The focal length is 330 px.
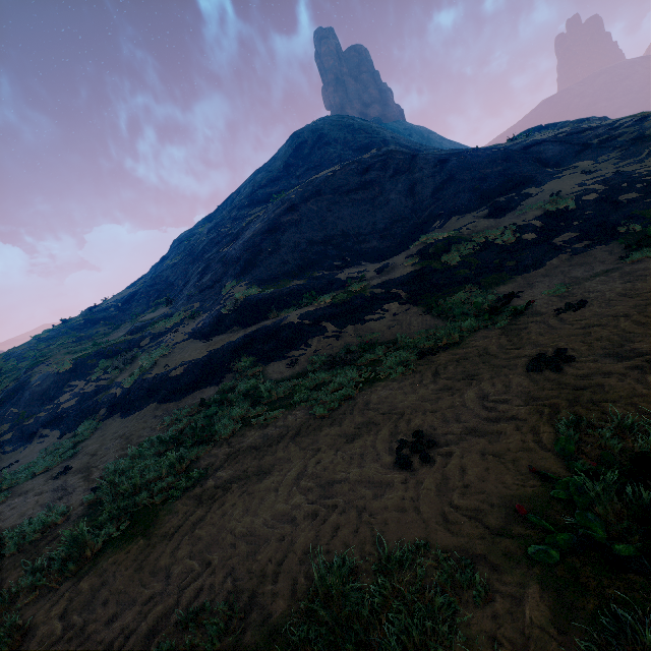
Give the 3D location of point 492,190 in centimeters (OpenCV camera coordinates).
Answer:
(898, -723, 1747)

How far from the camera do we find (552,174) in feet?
52.6

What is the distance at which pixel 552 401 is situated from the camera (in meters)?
3.86

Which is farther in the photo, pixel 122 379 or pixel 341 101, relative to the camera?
pixel 341 101

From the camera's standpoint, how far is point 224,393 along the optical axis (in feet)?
34.7

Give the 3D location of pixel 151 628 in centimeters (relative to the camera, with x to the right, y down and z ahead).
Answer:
(-152, 264, 284)

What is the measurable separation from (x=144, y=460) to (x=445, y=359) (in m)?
6.87

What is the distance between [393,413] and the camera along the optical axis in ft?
17.0

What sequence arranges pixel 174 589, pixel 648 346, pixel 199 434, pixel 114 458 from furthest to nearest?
1. pixel 114 458
2. pixel 199 434
3. pixel 648 346
4. pixel 174 589

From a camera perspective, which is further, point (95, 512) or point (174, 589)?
point (95, 512)

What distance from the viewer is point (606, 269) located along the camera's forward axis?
8844 mm

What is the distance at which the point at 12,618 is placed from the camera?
3.45 m

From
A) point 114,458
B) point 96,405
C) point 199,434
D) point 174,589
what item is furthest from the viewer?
point 96,405

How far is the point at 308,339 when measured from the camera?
1162 cm

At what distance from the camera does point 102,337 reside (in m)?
25.3

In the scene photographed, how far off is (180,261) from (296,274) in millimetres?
19110

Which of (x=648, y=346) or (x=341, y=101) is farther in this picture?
(x=341, y=101)

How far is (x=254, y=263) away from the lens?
19578mm

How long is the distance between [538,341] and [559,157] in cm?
1727

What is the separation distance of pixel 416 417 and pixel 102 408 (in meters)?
14.0

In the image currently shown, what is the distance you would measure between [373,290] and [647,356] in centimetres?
913

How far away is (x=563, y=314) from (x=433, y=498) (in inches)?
217

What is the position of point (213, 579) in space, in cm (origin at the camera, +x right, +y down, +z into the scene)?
(-108, 243, 312)
